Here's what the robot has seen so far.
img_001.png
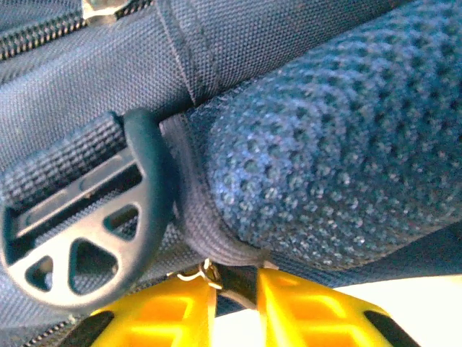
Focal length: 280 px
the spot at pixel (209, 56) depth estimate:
7.8 cm.
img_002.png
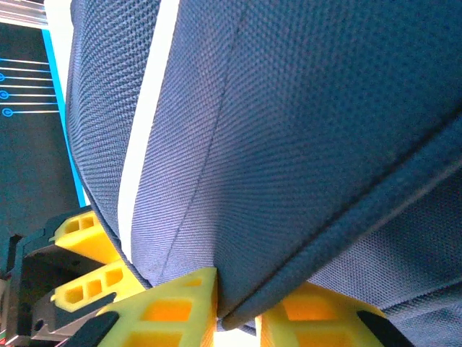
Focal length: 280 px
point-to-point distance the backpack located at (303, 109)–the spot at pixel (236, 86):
1.7 cm.
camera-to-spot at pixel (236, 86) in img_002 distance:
6.0 cm.
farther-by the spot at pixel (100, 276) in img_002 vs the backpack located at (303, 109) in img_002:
11.8 cm.
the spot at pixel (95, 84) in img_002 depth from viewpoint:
9.4 cm.
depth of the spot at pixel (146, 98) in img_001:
8.0 cm.
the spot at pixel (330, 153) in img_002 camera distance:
4.9 cm.
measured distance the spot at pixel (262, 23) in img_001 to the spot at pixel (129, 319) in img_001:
8.2 cm.
